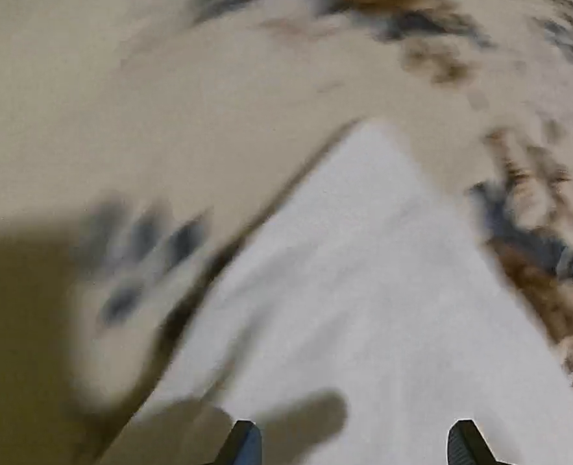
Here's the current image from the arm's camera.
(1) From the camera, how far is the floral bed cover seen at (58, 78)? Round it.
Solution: About 16 cm.
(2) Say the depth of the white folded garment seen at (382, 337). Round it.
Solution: It's 18 cm away.
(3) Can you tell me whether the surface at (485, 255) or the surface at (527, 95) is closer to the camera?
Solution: the surface at (485, 255)
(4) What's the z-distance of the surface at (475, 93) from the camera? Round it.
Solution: It's 25 cm away.
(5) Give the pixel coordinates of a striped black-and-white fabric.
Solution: I don't see any striped black-and-white fabric in this image.
